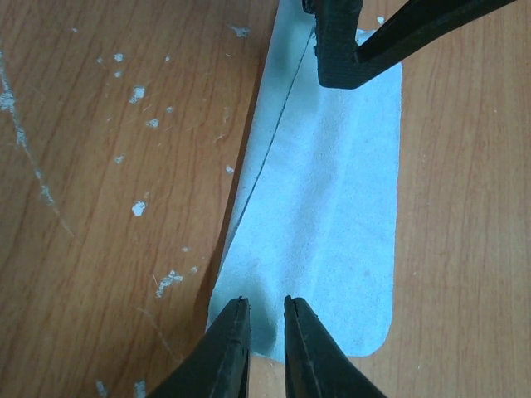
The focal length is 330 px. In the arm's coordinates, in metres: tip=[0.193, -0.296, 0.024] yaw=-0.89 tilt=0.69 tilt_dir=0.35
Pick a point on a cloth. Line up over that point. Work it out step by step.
Cloth: at (312, 225)
Going straight down, the gripper lands at: (257, 313)
Error right in the picture ≈ 0.022 m
Error up in the picture ≈ 0.030 m
Picture right, in the arm's axes = (cos(yaw), sin(yaw)) = (cos(-0.89), sin(-0.89)) = (0.629, -0.777)
Picture up, in the arm's axes = (-sin(yaw), cos(yaw)) = (0.777, 0.629)
Move = error right × picture right + error up × picture up = 0.022 × (0.629, -0.777) + 0.030 × (0.777, 0.629) = (0.037, 0.002) m
Target = tip + move = (0.193, -0.296) + (0.037, 0.002) = (0.230, -0.294) m
Distance to move = √(0.037² + 0.002²) = 0.037 m
Lined up to begin with (within 0.02 m)? 0.037 ≥ 0.02, so no
